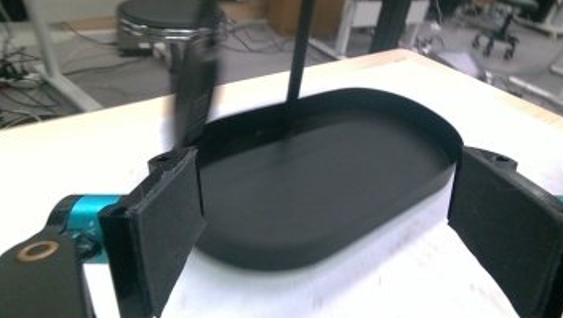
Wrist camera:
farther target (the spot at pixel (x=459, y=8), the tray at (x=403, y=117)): The spot at pixel (x=459, y=8)
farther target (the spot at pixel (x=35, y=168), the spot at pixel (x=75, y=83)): The spot at pixel (x=75, y=83)
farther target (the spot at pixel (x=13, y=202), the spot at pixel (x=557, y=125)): The spot at pixel (x=557, y=125)
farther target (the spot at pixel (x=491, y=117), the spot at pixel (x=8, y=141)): The spot at pixel (x=491, y=117)
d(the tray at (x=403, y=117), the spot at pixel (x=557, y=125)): 0.255 metres
